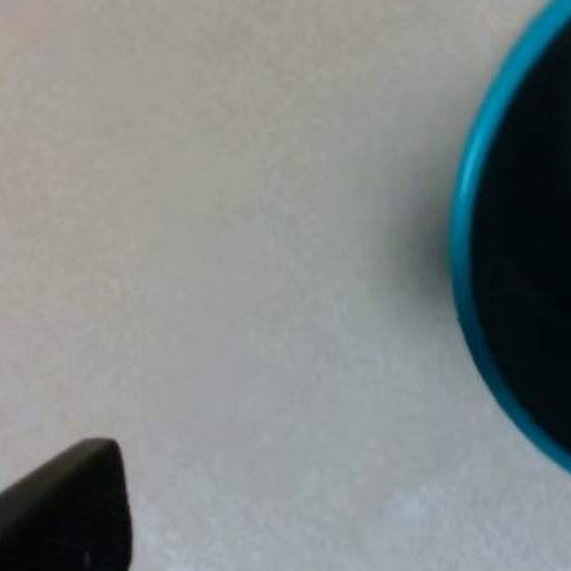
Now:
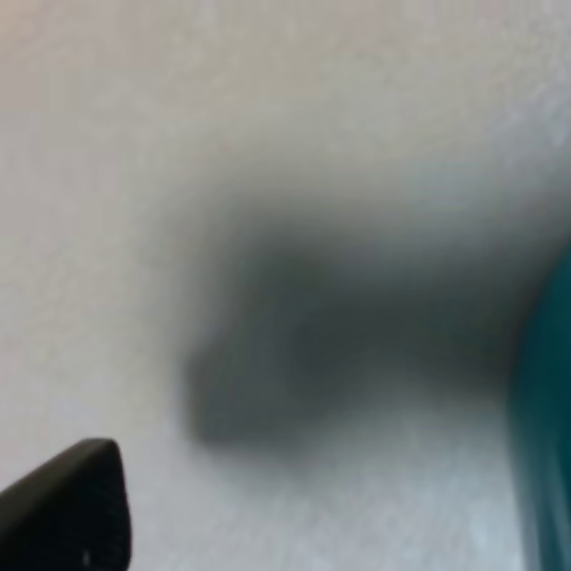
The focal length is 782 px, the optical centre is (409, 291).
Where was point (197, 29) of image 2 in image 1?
out of view
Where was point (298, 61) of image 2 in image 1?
out of view
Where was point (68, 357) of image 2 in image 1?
[205, 174]
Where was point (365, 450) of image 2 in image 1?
[404, 248]
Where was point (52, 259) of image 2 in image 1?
[200, 102]
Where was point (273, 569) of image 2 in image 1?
[335, 341]
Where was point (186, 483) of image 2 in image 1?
[278, 272]
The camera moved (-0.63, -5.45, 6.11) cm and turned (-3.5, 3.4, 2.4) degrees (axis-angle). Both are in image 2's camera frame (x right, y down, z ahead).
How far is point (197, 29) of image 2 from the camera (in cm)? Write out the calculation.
Same point in image 1: out of view, so can't triangulate
Depth by eye ≈ 12.5 cm
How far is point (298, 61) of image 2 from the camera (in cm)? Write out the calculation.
Same point in image 1: out of view, so can't triangulate
Depth by eye ≈ 12.6 cm
